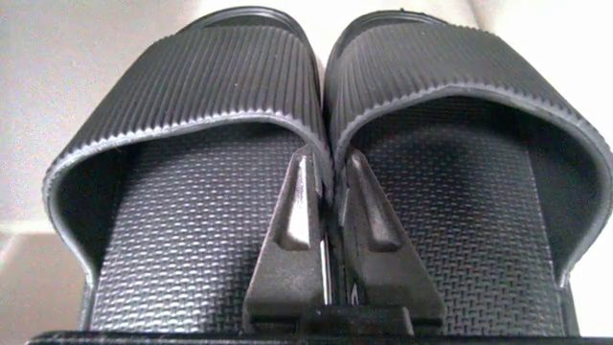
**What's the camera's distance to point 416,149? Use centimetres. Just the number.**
15.3

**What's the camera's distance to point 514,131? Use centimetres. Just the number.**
15.8

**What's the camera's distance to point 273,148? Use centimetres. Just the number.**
15.1

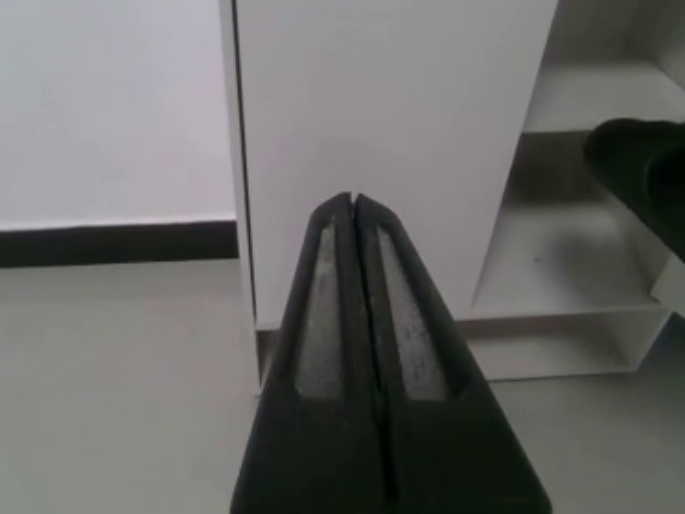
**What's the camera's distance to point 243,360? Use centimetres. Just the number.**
70.3

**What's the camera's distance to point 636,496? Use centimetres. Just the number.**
64.8

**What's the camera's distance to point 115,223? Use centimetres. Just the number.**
74.2

